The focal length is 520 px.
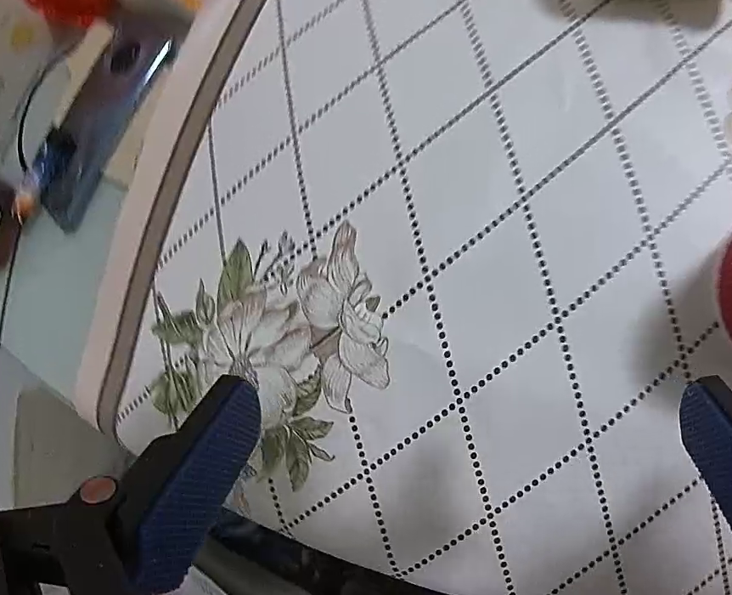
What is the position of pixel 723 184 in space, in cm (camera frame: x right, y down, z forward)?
(18.8, -5.7, 22.5)

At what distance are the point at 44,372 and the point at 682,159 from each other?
0.466m

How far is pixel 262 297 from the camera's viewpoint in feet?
0.978

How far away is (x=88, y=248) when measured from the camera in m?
0.348

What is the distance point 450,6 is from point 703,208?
19.0 centimetres

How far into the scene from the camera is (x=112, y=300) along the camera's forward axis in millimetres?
334

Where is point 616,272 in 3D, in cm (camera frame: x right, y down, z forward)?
(12.6, -1.1, 24.2)

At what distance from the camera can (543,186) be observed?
25.5 centimetres

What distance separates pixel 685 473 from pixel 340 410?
0.614 feet

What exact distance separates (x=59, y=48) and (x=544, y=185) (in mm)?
437

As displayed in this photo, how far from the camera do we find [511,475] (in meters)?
0.252

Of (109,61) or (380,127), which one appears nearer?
(380,127)

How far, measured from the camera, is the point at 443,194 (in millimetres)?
270

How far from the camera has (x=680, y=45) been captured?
23.3cm

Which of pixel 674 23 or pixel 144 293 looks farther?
pixel 144 293

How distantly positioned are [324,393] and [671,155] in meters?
0.228

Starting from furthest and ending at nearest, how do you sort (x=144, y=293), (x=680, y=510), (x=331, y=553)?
(x=144, y=293) > (x=331, y=553) > (x=680, y=510)

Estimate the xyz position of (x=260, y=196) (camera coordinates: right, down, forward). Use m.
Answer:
(-0.064, -0.058, 0.303)

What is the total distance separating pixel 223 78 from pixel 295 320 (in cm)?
16.8

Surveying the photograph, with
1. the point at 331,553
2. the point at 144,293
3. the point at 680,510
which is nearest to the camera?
the point at 680,510

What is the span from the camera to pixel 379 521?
0.271 meters

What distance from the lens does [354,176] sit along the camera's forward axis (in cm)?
28.6

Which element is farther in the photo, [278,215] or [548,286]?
[278,215]
